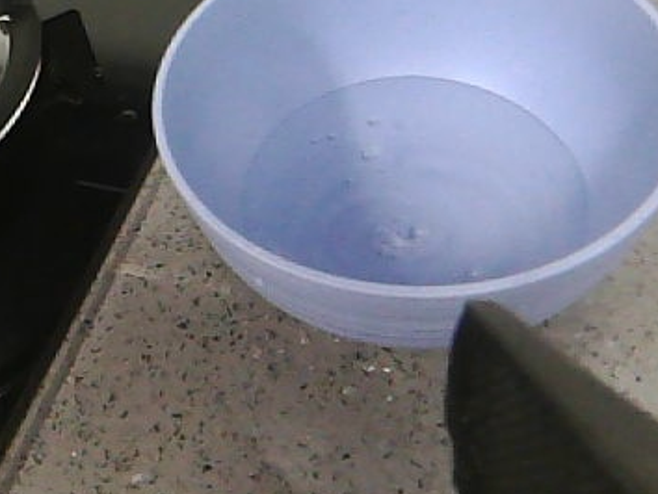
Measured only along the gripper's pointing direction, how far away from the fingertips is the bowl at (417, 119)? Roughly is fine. 20cm.
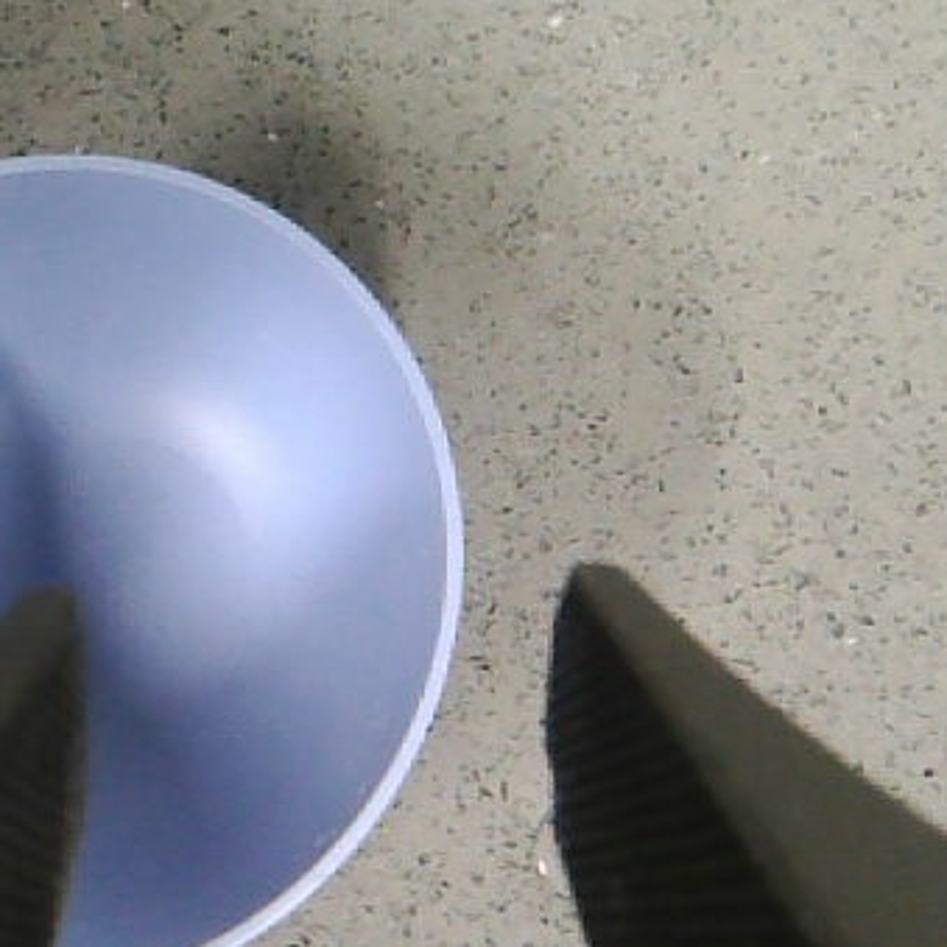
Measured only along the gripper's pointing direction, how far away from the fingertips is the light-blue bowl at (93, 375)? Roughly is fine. 19cm.
